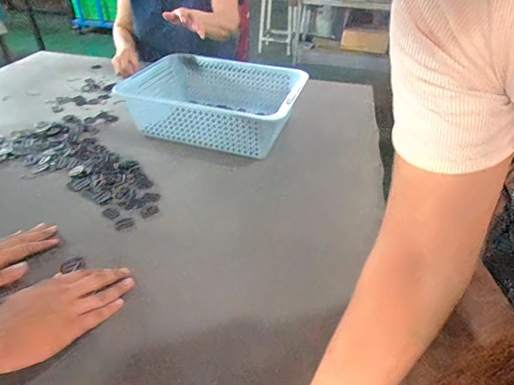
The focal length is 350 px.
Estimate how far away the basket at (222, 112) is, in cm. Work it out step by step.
Opposite edges: (112, 91), (290, 116)
Real size ≈ 44.2 cm
Size in the image = √((290 - 112)² + (116 - 91)²) = 180 px
Depth = focal length · real size / size in the image = 350 · 44.2 / 180 = 85.9 cm
